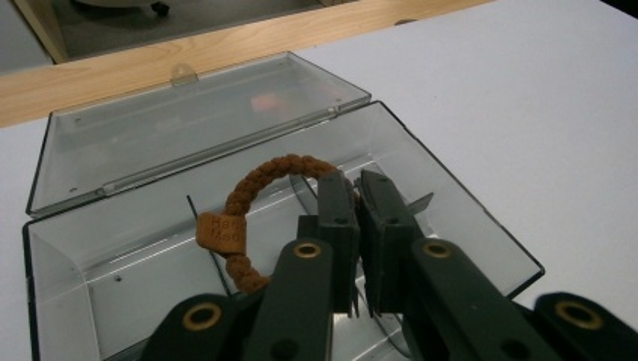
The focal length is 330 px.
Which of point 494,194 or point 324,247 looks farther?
point 494,194

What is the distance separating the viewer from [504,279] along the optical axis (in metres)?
0.158

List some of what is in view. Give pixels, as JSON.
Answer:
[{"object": "clear plastic box", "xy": [458, 203]}, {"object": "brown braided bracelet", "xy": [259, 176]}]

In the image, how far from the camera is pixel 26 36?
1.028 metres

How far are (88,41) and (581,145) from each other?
5.488 ft

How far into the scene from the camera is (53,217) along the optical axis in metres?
0.138

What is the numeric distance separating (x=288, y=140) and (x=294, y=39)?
20.6 centimetres

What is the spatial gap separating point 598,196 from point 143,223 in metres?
0.290

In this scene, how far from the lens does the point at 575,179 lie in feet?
0.758

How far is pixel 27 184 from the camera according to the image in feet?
0.631

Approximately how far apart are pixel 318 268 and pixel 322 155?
147mm

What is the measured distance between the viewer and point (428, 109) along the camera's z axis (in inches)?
10.36

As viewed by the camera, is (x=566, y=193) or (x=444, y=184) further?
(x=566, y=193)

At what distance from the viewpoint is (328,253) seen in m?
0.071

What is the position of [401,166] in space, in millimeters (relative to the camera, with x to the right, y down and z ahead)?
(50, -9, 198)

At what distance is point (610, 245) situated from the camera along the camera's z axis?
7.91 inches

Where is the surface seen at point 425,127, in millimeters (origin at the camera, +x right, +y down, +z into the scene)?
(81, -41, 250)

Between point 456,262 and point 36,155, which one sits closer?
point 456,262
